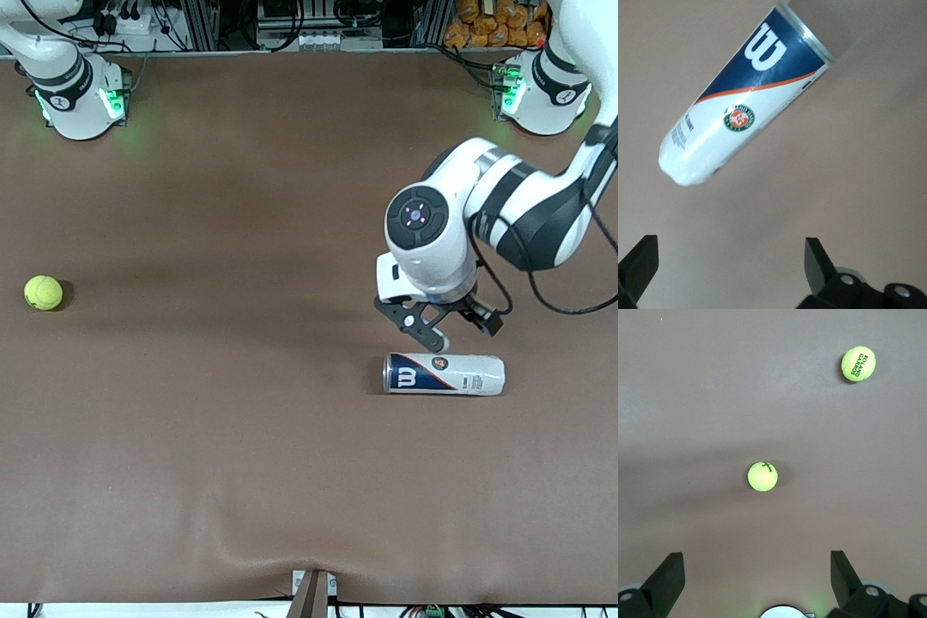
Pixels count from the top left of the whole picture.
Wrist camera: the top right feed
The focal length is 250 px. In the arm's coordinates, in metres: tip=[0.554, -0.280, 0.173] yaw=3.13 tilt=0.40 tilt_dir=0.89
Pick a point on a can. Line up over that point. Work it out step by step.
Can: pixel (742, 99)
Spot straight below the gripper: (773, 153)
Offset right in the picture: about -0.017 m
Offset up in the picture: about 0.082 m
Picture right, in the arm's axes = (cos(yaw), sin(yaw)) = (cos(3.13), sin(3.13)) = (-1.000, 0.012)
Picture up, in the arm's axes = (-sin(yaw), cos(yaw)) = (-0.012, -1.000)
Move = offset right * picture right + offset up * picture up = -0.017 * (-1.000, 0.012) + 0.082 * (-0.012, -1.000) = (0.016, -0.082) m
New position = tip + move = (0.554, -0.280) + (0.016, -0.082) = (0.570, -0.362) m
Distance to move = sqrt(0.016^2 + (-0.082)^2) = 0.084 m
Lined up to begin with (within 0.02 m)? 0.084 >= 0.02, so no
